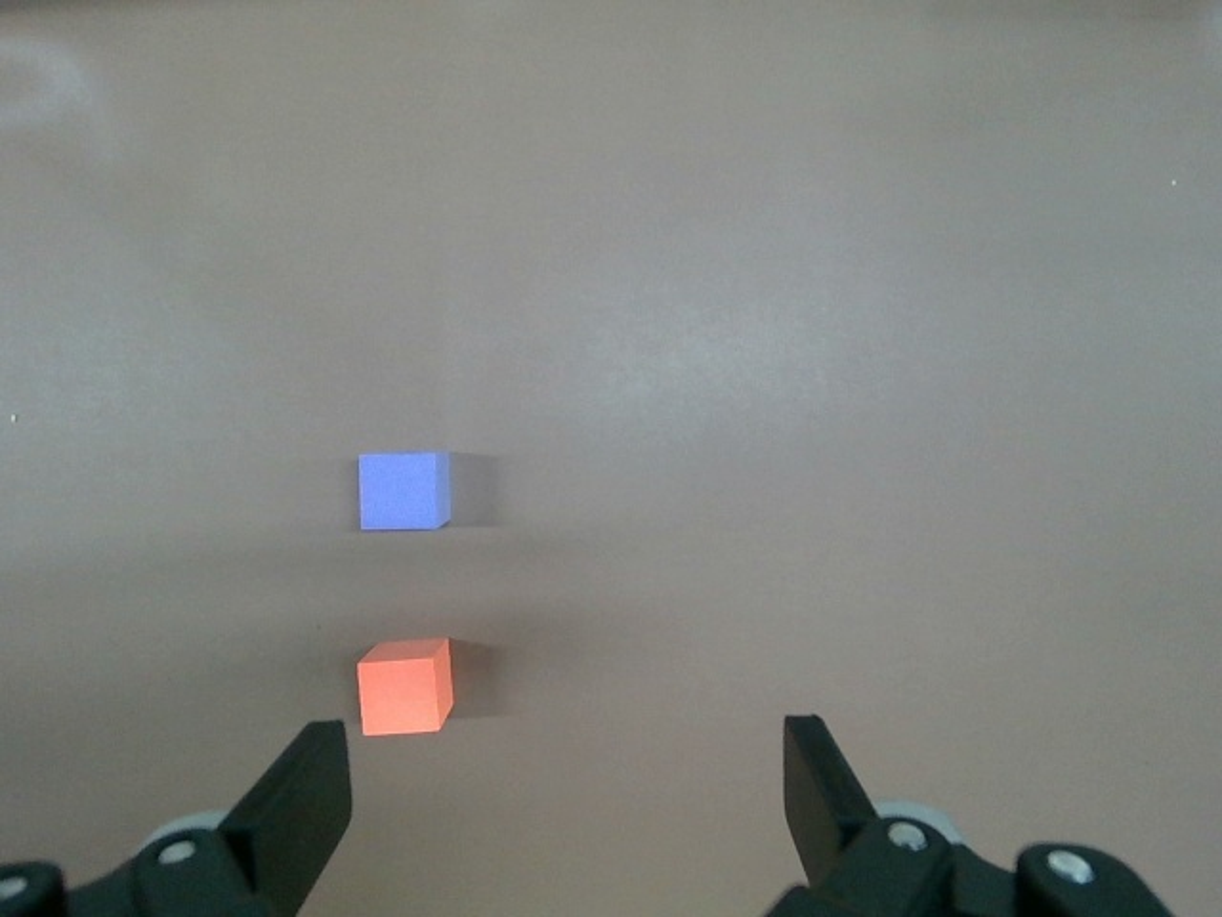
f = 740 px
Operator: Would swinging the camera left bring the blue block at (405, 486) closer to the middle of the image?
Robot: yes
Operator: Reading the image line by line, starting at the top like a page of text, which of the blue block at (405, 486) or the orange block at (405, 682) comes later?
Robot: the orange block
